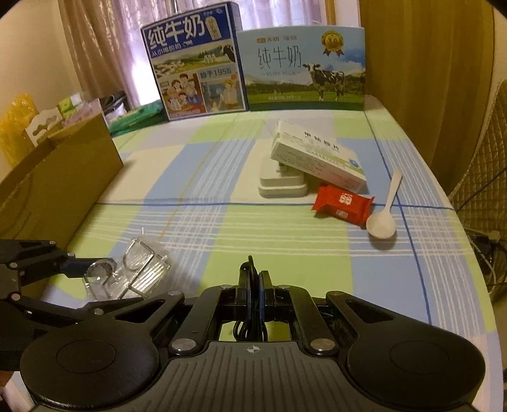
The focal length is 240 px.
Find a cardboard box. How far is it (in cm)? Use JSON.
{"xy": [296, 146], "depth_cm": 25.6}
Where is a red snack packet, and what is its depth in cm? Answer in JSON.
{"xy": [336, 202], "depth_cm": 25.8}
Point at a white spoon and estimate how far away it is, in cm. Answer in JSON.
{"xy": [381, 225], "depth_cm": 24.0}
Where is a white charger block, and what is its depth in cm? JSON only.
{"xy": [280, 181], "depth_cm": 28.9}
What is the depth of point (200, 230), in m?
0.285
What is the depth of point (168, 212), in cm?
32.0
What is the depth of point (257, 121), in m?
0.487
